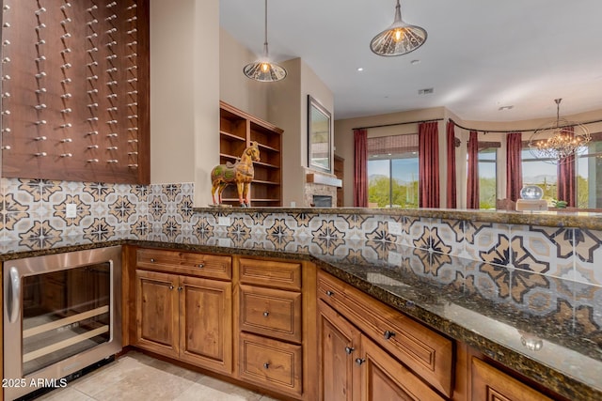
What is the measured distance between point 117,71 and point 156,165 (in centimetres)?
83

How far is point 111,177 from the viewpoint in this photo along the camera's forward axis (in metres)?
2.31

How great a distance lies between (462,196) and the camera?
7.34 meters

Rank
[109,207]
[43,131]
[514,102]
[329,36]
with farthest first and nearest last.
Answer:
[514,102] → [329,36] → [109,207] → [43,131]

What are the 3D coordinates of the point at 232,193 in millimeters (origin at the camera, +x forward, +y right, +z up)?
(3541, -867, 84)

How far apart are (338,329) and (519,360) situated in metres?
0.80

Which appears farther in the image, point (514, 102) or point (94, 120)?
point (514, 102)

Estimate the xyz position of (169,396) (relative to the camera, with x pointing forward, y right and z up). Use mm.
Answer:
(1669, -786, -1178)

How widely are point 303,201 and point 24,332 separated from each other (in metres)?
3.22

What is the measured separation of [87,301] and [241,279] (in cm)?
108

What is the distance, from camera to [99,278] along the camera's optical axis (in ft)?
6.13

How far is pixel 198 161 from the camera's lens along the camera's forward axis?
2.38 meters

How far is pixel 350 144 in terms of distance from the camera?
24.8 feet

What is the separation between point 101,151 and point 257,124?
6.37 ft

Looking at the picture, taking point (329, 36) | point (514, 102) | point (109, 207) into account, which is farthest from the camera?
point (514, 102)

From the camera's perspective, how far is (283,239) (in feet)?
6.18

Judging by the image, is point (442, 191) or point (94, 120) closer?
point (94, 120)

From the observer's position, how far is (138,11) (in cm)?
253

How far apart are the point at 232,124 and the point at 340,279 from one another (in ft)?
9.63

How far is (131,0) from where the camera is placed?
98.3 inches

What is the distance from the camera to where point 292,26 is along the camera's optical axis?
3551mm

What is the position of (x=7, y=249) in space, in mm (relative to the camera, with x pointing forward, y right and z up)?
(1512, -1595, -265)

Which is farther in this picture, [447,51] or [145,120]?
[447,51]
